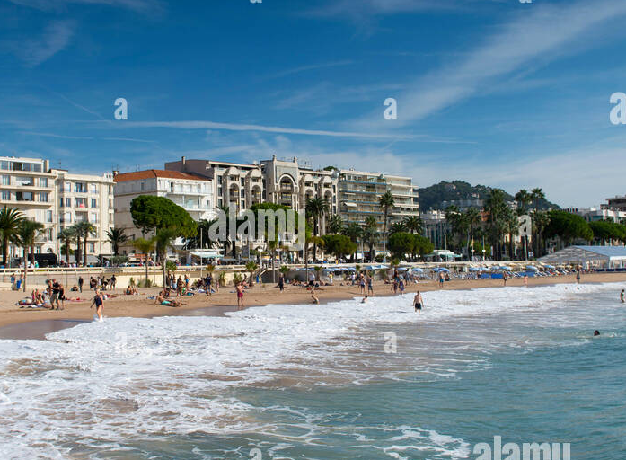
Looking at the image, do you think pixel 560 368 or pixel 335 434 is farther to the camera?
pixel 560 368

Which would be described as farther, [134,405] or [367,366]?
[367,366]

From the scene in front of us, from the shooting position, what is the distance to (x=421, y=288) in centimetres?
7298

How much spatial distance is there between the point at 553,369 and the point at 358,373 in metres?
5.68

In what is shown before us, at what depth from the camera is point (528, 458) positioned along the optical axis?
10209mm

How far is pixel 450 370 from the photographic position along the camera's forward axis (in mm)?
18619

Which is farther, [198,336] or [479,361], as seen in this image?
[198,336]

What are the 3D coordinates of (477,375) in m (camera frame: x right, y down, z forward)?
(4.33, 3.91, 17.69)

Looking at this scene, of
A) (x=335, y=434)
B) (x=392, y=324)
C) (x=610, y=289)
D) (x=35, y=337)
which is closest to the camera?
(x=335, y=434)

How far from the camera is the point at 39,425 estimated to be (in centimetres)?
1168

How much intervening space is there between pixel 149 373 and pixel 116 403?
3.98 meters

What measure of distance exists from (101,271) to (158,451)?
5425cm

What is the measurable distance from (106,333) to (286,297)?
2685 centimetres

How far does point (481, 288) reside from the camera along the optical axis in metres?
75.0

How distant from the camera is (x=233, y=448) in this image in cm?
1045

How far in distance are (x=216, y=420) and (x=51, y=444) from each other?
3151mm

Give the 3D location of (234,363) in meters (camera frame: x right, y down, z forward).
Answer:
(-2.41, 4.08, 19.67)

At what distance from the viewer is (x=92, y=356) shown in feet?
68.3

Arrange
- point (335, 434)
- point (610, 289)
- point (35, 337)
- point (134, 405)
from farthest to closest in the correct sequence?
point (610, 289) → point (35, 337) → point (134, 405) → point (335, 434)

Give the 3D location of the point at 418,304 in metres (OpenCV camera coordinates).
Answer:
(6.26, 4.50, 39.81)

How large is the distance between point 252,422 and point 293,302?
36.6 metres

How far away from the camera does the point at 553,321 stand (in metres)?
36.2

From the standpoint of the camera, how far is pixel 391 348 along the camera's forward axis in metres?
23.5
